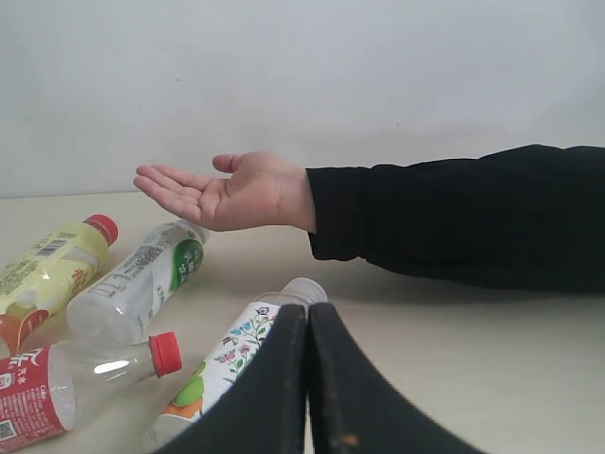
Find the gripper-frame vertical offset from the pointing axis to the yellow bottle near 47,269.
0.130 m down
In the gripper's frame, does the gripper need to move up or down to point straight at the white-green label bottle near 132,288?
down
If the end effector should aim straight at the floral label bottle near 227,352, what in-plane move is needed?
0.050 m left, 0.131 m down
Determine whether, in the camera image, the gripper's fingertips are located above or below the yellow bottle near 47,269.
below
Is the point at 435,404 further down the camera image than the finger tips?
yes
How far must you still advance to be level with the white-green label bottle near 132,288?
0.242 m
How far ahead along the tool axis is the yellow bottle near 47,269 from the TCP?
0.289 m
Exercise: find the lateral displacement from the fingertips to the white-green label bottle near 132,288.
0.139 m left
